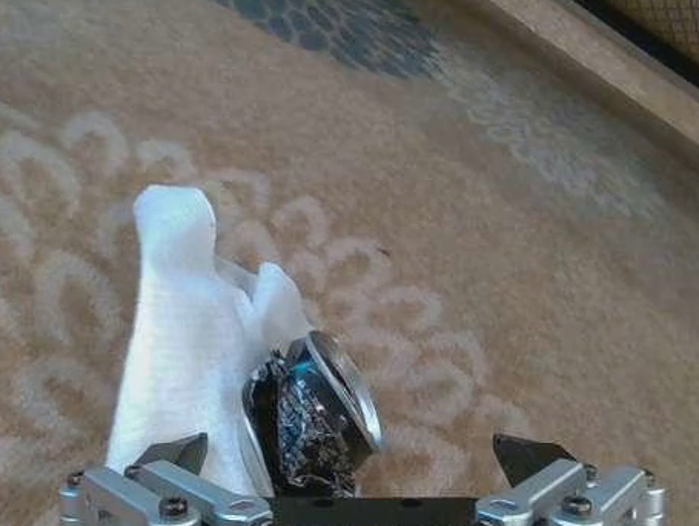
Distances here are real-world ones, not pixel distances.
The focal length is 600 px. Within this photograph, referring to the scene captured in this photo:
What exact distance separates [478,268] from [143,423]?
0.282 metres

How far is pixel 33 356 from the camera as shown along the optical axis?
0.230 metres

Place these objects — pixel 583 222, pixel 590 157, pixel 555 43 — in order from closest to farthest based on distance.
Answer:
pixel 583 222
pixel 590 157
pixel 555 43

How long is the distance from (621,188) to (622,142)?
17.8 cm

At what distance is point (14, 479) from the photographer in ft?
0.637

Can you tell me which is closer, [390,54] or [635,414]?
[635,414]

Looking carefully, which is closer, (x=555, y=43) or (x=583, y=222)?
(x=583, y=222)

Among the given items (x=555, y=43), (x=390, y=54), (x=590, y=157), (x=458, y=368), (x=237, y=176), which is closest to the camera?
(x=458, y=368)

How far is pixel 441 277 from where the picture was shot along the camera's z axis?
1.329 ft

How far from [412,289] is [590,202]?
1.104ft

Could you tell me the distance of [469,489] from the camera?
0.285m

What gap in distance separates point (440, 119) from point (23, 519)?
0.513m

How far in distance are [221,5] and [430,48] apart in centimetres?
29.1

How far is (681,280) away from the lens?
1.967ft

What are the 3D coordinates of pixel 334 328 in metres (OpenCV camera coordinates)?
(-0.008, 0.035, 0.321)

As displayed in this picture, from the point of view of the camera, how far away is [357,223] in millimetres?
404

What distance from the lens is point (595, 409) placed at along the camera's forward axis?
1.251 feet

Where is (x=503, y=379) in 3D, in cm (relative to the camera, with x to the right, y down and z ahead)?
(9.2, 7.0, 35.9)

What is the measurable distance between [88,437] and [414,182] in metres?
0.330

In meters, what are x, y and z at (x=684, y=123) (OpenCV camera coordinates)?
(0.621, -0.256, 1.157)

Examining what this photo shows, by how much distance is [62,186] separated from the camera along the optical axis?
0.991ft

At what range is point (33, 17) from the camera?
1.314 ft

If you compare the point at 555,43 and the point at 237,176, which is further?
the point at 555,43
